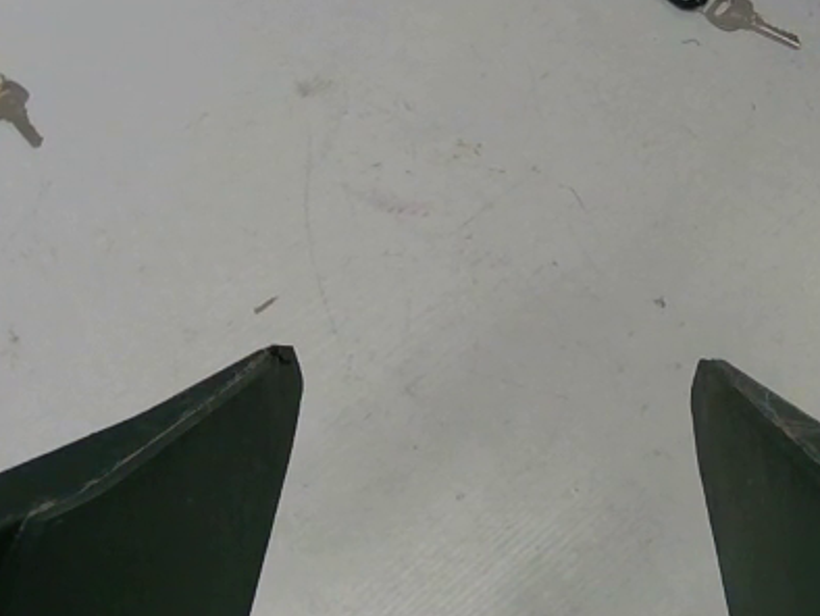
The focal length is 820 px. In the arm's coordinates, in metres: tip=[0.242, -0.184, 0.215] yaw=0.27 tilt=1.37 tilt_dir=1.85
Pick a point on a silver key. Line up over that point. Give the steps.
Silver key: at (3, 103)
Spot straight below the gripper: (545, 559)
Error right in the picture ~ -0.304 m
Error up in the picture ~ 0.244 m
Picture right, in the arm's axes = (cos(yaw), sin(yaw)) = (cos(0.27), sin(0.27)) = (0.964, 0.267)
Picture up, in the arm's axes = (-sin(yaw), cos(yaw)) = (-0.267, 0.964)
Move = error right * picture right + error up * picture up = -0.304 * (0.964, 0.267) + 0.244 * (-0.267, 0.964) = (-0.358, 0.154) m
New position = tip + move = (0.242, -0.184) + (-0.358, 0.154) = (-0.116, -0.030) m
Distance to move = sqrt((-0.358)**2 + 0.154**2) = 0.390 m
Lined up to begin with (within 0.02 m)? 0.390 >= 0.02, so no
